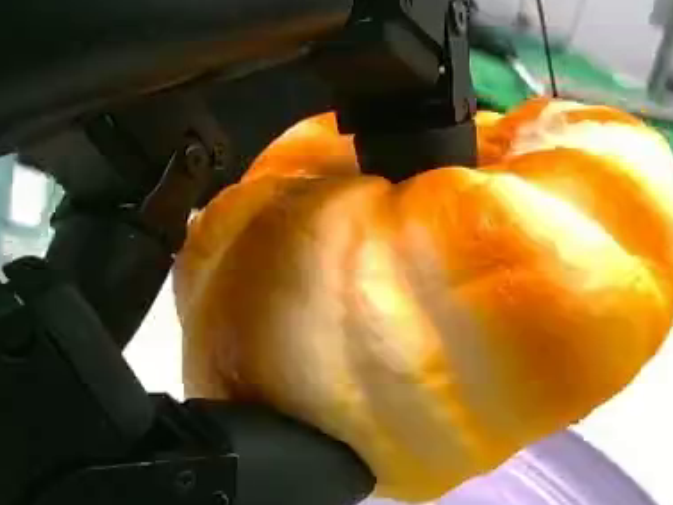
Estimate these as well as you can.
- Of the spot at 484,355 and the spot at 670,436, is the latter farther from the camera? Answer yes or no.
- yes
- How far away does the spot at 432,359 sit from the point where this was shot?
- 10.9 cm
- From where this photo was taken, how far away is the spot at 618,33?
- 216.3 cm
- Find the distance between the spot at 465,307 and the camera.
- 10.8 cm
